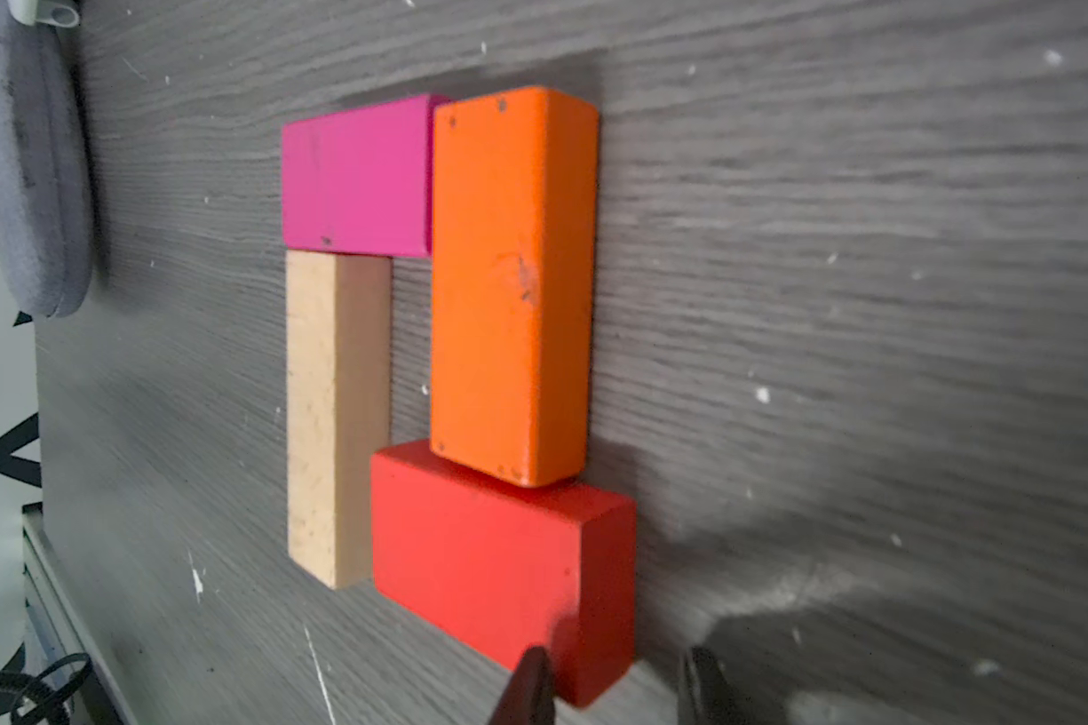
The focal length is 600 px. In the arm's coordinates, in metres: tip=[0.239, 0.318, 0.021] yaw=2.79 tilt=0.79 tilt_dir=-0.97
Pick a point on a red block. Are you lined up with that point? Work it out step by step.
Red block: pixel (500, 560)
Where the gripper would land if lowered straight down: (658, 652)
Offset right in the picture ≈ -0.023 m
Offset up in the picture ≈ 0.014 m
Picture right, in the arm's axes = (cos(yaw), sin(yaw)) = (cos(2.79), sin(2.79)) = (-0.939, 0.344)
Picture up, in the arm's axes = (-sin(yaw), cos(yaw)) = (-0.344, -0.939)
Move = offset right * picture right + offset up * picture up = -0.023 * (-0.939, 0.344) + 0.014 * (-0.344, -0.939) = (0.017, -0.021) m
Target = tip + move = (0.239, 0.318) + (0.017, -0.021) = (0.256, 0.297) m
Length of the move = sqrt(0.017^2 + (-0.021)^2) = 0.027 m
Lined up (within 0.02 m)? 0.027 >= 0.02, so no
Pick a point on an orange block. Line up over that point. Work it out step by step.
Orange block: pixel (512, 141)
Where the gripper would land if lowered straight down: (658, 652)
Offset right in the picture ≈ -0.018 m
Offset up in the picture ≈ 0.080 m
Picture right, in the arm's axes = (cos(yaw), sin(yaw)) = (cos(2.79), sin(2.79)) = (-0.939, 0.344)
Picture up, in the arm's axes = (-sin(yaw), cos(yaw)) = (-0.344, -0.939)
Move = offset right * picture right + offset up * picture up = -0.018 * (-0.939, 0.344) + 0.080 * (-0.344, -0.939) = (-0.011, -0.081) m
Target = tip + move = (0.239, 0.318) + (-0.011, -0.081) = (0.228, 0.237) m
Length of the move = sqrt((-0.011)^2 + (-0.081)^2) = 0.082 m
Lined up already (within 0.02 m)? 0.082 >= 0.02, so no
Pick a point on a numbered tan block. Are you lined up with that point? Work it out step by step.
Numbered tan block: pixel (334, 286)
Where the gripper would land if lowered straight down: (658, 652)
Offset right in the picture ≈ -0.078 m
Offset up in the picture ≈ 0.059 m
Picture right, in the arm's axes = (cos(yaw), sin(yaw)) = (cos(2.79), sin(2.79)) = (-0.939, 0.344)
Picture up, in the arm's axes = (-sin(yaw), cos(yaw)) = (-0.344, -0.939)
Move = offset right * picture right + offset up * picture up = -0.078 * (-0.939, 0.344) + 0.059 * (-0.344, -0.939) = (0.053, -0.082) m
Target = tip + move = (0.239, 0.318) + (0.053, -0.082) = (0.292, 0.236) m
Length of the move = sqrt(0.053^2 + (-0.082)^2) = 0.098 m
Lined up (within 0.02 m)? 0.098 >= 0.02, so no
